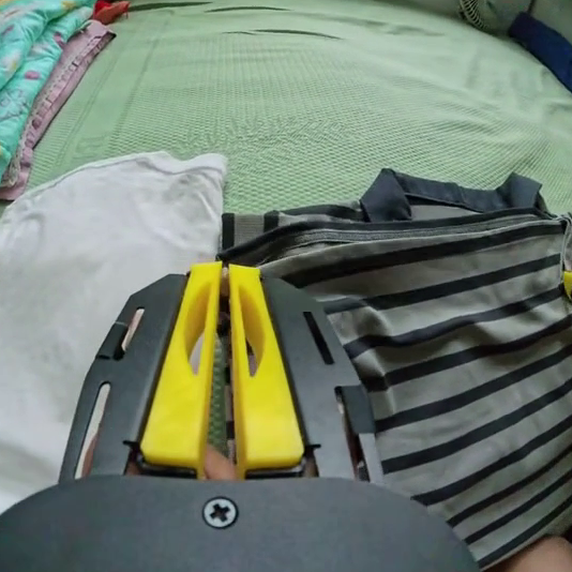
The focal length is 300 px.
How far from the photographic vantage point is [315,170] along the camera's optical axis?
31.5 centimetres

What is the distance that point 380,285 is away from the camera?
249mm

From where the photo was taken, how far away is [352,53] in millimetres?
495

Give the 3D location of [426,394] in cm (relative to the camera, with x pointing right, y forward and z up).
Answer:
(12.3, 23.7, -9.0)

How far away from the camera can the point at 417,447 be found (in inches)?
8.64

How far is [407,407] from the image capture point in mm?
231

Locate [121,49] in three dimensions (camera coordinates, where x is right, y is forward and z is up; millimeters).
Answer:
(-328, 463, 521)

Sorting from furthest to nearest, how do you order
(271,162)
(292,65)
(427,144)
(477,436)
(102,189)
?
(292,65)
(427,144)
(271,162)
(102,189)
(477,436)

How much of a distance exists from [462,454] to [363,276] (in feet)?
0.583

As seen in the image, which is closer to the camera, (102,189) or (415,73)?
(102,189)

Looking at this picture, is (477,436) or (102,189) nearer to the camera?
(477,436)

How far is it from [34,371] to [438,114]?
63.2cm

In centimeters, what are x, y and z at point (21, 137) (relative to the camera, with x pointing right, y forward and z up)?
(-35.3, 27.5, 21.2)

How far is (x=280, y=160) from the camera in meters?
0.318

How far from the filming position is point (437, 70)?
1.739ft

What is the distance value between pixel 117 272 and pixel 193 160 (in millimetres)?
142

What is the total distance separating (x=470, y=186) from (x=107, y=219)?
43.2 centimetres

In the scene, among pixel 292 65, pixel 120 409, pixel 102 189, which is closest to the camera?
pixel 120 409

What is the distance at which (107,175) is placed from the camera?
274 mm

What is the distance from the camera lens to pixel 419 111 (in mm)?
413

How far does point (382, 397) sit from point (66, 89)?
0.644 metres

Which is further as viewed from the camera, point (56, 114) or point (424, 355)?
point (56, 114)

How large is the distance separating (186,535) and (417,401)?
23.7 centimetres
